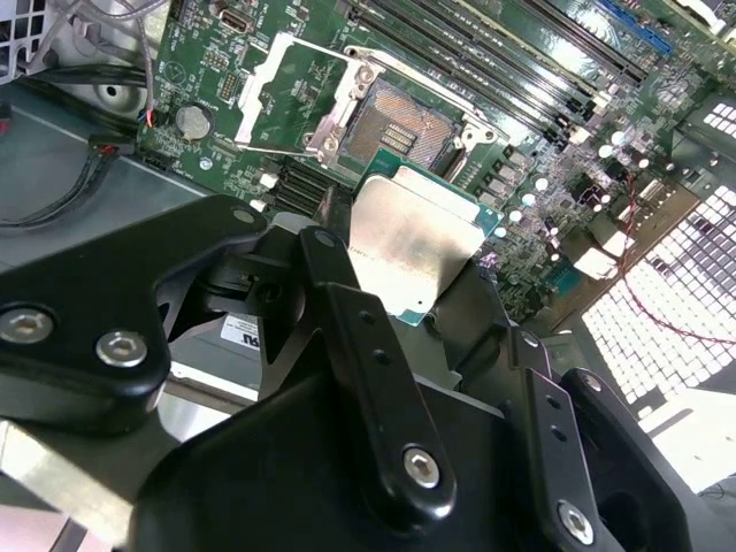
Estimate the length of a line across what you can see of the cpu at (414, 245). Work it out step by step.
True size ≈ 4.1 cm
Edge pixels: (352, 210), (459, 271)
Size in the image = √((459 − 352)² + (271 − 210)²) = 123 px
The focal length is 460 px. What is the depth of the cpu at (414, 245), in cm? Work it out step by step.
Depth = focal length × true size ÷ size in the image = 460 × 4.1 ÷ 123 = 15.3 cm
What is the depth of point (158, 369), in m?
0.062
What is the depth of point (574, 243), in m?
0.304
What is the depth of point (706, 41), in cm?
19.1
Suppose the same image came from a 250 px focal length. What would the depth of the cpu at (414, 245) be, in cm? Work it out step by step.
Depth = focal length × true size ÷ size in the image = 250 × 4.1 ÷ 123 = 8.3 cm
